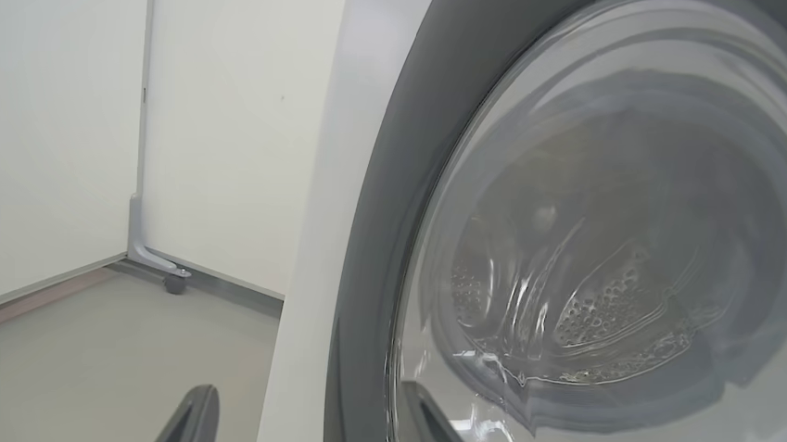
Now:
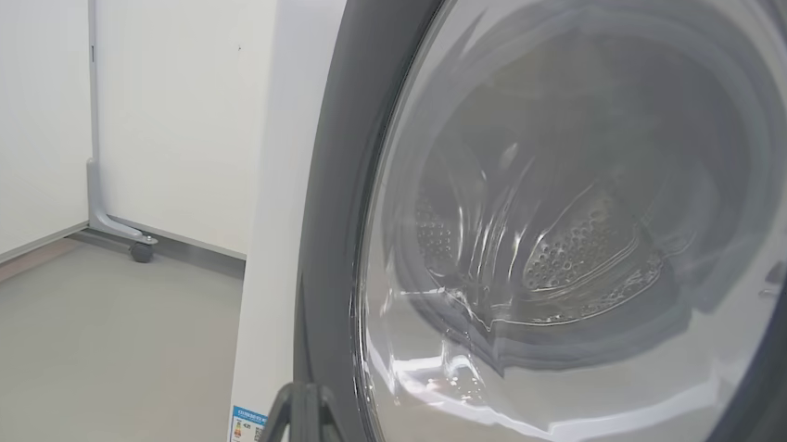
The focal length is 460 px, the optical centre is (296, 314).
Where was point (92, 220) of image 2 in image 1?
[130, 251]
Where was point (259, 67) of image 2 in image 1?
[300, 115]
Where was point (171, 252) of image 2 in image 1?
[202, 285]
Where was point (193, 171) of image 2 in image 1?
[230, 210]
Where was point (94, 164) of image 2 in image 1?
[137, 199]
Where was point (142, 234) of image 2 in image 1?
[176, 267]
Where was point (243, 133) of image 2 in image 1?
[281, 177]
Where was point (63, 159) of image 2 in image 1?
[108, 193]
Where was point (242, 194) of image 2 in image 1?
[276, 234]
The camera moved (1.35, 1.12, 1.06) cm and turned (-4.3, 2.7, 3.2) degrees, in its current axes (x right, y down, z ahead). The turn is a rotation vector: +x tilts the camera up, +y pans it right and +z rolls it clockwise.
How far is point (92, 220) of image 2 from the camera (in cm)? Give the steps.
Match in image 1: (130, 251)
Lens distortion: small
Corrected for the turn = (130, 251) rotated by (4.3, -2.7, -3.2) degrees = (98, 224)
Disparity in x = 98 - 92 = 6 px, too small to triangulate
Estimated depth ≈ 118.9 cm
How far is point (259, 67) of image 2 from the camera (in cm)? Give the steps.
Match in image 1: (300, 115)
Lens distortion: small
Corrected for the turn = (300, 115) rotated by (4.3, -2.7, -3.2) degrees = (266, 73)
Disparity in x = 266 - 259 = 7 px, too small to triangulate
Estimated depth ≈ 91.9 cm
